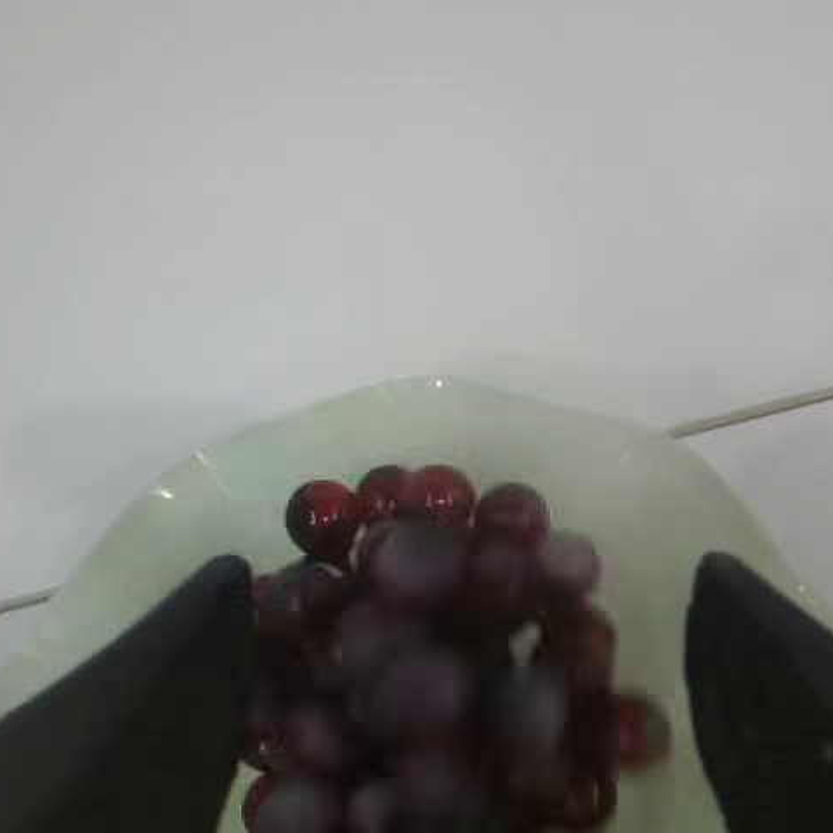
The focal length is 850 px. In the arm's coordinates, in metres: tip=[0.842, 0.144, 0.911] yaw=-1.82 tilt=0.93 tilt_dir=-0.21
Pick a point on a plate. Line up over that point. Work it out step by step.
Plate: at (616, 481)
Spot straight below the gripper: (489, 770)
Offset right in the picture ≈ 0.042 m
Offset up in the picture ≈ 0.080 m
Picture right, in the arm's axes = (cos(yaw), sin(yaw)) = (cos(-1.82), sin(-1.82)) = (-0.247, -0.969)
Picture up, in the arm's axes = (-sin(yaw), cos(yaw)) = (0.969, -0.247)
Move = offset right × picture right + offset up × picture up = 0.042 × (-0.247, -0.969) + 0.080 × (0.969, -0.247) = (0.067, -0.060) m
Target = tip + move = (0.842, 0.144) + (0.067, -0.060) = (0.909, 0.084) m
Length of the move = √(0.067² + (-0.060)²) = 0.090 m
Already lined up (within 0.02 m)? 0.090 ≥ 0.02, so no
